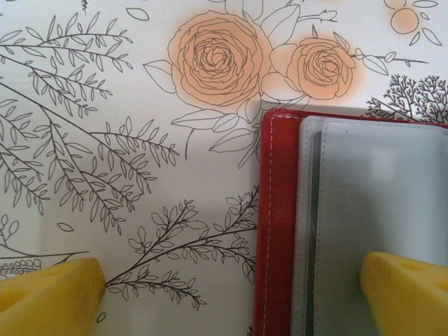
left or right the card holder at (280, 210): right
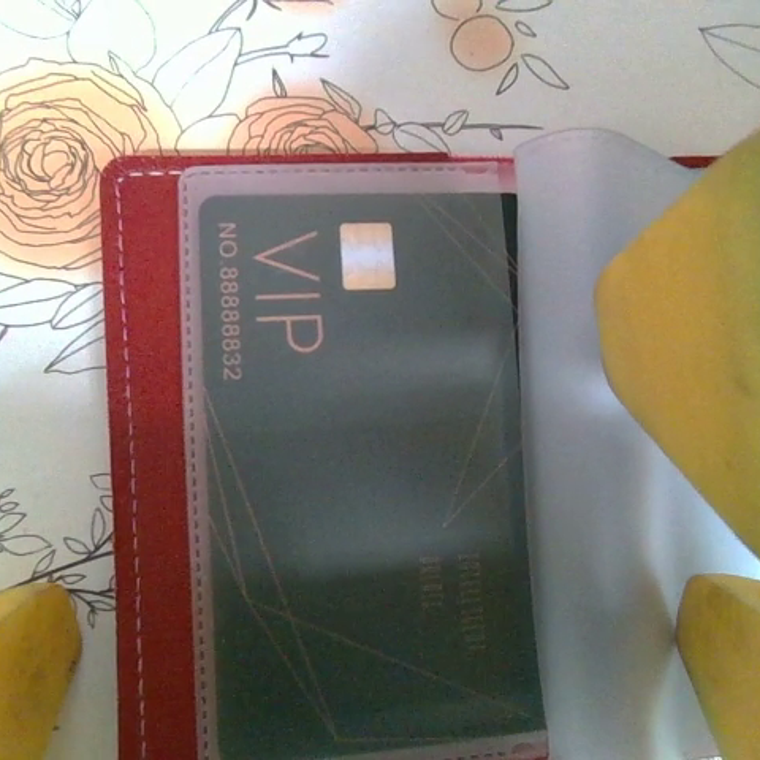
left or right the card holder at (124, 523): left
